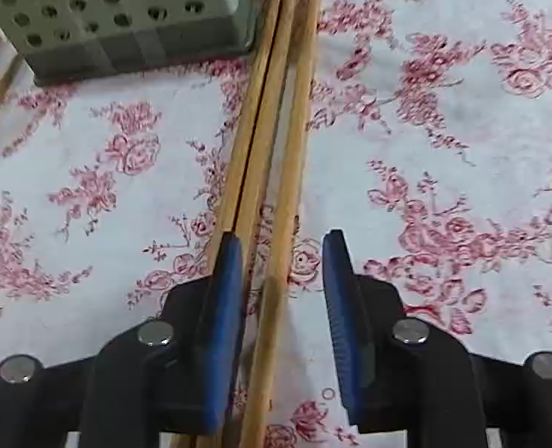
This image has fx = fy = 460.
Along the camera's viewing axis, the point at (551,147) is 0.155 meters out.
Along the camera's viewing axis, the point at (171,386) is 0.077 meters out.
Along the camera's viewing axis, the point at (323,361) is 0.137 meters out.
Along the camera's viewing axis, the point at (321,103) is 0.186 meters out.
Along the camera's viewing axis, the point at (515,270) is 0.137 meters out.
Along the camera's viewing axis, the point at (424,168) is 0.162 meters out.
